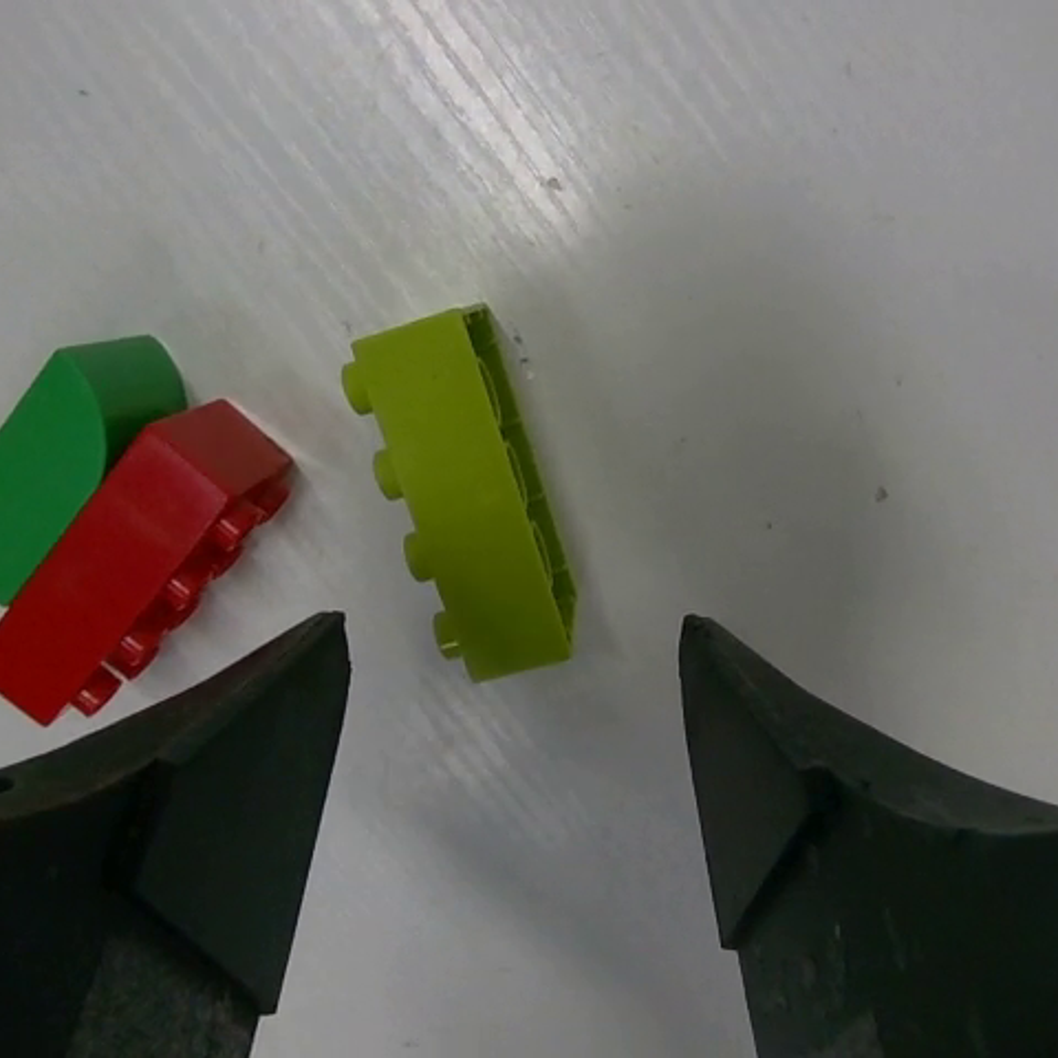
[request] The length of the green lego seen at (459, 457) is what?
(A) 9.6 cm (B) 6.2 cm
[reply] (B) 6.2 cm
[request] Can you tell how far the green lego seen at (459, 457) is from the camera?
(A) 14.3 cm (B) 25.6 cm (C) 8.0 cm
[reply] (A) 14.3 cm
